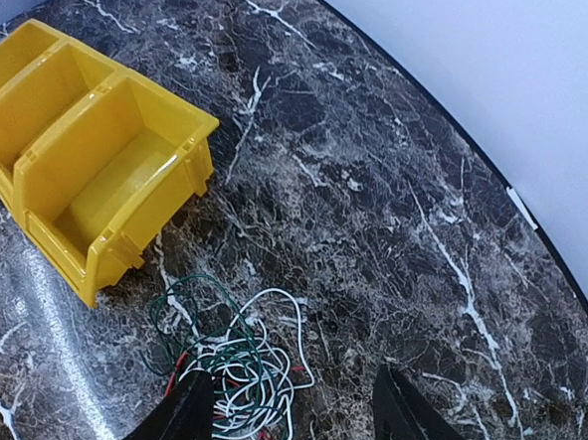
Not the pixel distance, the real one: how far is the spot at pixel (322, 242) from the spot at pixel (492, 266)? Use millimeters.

~186 millimeters

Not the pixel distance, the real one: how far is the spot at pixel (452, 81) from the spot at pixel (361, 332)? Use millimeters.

~332 millimeters

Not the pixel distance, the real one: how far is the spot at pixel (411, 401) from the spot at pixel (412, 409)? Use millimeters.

~4 millimeters

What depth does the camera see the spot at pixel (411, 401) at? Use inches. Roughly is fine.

~3 inches

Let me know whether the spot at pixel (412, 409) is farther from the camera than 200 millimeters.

nope

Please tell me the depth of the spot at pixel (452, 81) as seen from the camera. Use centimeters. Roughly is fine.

~39 centimeters

